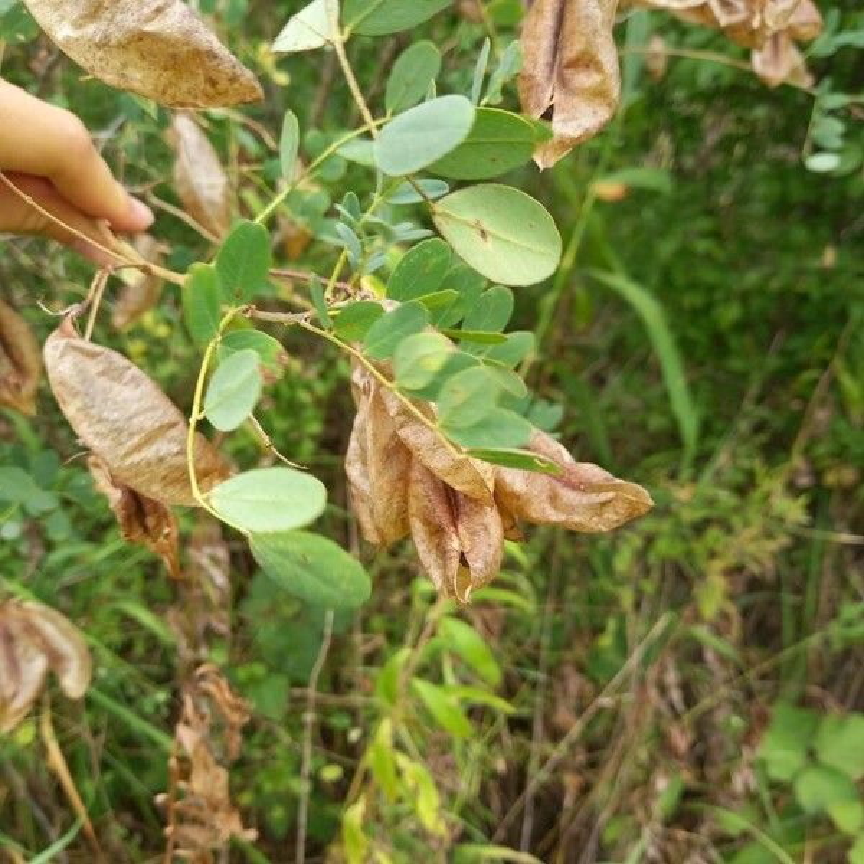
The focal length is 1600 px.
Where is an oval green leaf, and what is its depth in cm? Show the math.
Location: (500, 234)
Edges: (438, 202), (558, 264)
Size in the image = √((558 − 438)² + (264 − 202)²) = 135 px
True size ≈ 3.4 cm
Depth = focal length × true size ÷ size in the image = 1600 × 3.4 ÷ 135 = 40.3 cm
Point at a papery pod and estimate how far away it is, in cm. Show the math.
Location: (127, 419)
Edges: (48, 339), (202, 491)
Size in the image = √((202 − 48)² + (491 − 339)²) = 216 px
True size ≈ 5.5 cm
Depth = focal length × true size ÷ size in the image = 1600 × 5.5 ÷ 216 = 40.7 cm
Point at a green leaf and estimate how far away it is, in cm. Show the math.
Location: (663, 354)
Edges: (619, 274), (694, 454)
Size in the image = √((694 − 619)² + (454 − 274)²) = 195 px
True size ≈ 10.8 cm
Depth = focal length × true size ÷ size in the image = 1600 × 10.8 ÷ 195 = 88.6 cm
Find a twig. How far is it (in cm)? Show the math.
Location: (65, 776)
Edges: (42, 702), (100, 860)
Size in the image = √((100 − 42)² + (860 − 702)²) = 168 px
True size ≈ 7.1 cm
Depth = focal length × true size ÷ size in the image = 1600 × 7.1 ÷ 168 = 67.6 cm
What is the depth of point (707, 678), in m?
0.951
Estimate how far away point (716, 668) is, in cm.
94.1
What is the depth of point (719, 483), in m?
0.942
